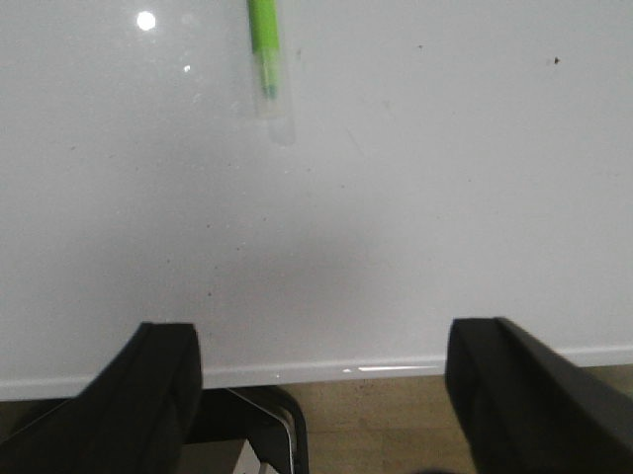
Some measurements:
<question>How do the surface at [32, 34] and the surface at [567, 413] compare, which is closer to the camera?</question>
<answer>The surface at [567, 413] is closer.</answer>
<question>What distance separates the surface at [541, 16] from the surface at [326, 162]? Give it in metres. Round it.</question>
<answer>About 0.16 meters.</answer>
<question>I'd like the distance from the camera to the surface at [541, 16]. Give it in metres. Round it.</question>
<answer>I'd estimate 0.30 meters.</answer>
